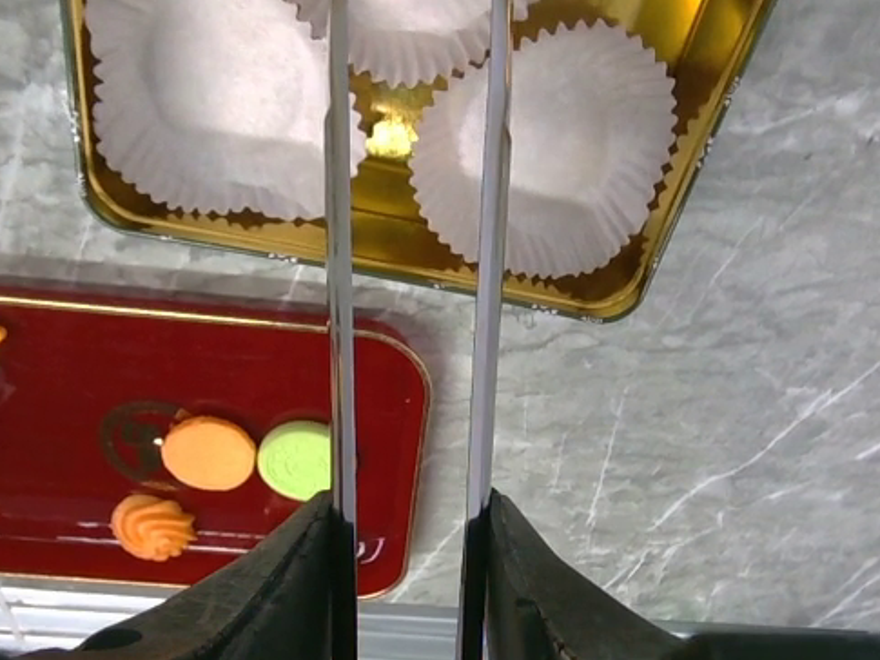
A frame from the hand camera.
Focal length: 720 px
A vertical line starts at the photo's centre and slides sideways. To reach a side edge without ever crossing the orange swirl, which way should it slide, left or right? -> right
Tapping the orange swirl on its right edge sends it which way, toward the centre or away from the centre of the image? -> away from the centre
